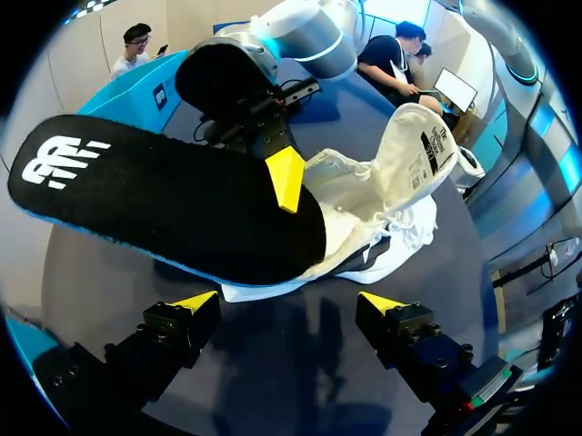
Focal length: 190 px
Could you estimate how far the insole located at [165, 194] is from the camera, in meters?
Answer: 0.065 m
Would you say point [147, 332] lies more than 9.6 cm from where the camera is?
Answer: no
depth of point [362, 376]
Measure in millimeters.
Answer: 150 mm
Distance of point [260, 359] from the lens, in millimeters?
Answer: 158 mm
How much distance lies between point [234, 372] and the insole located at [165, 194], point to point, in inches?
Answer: 7.3 in
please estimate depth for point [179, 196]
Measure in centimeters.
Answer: 7.1 cm
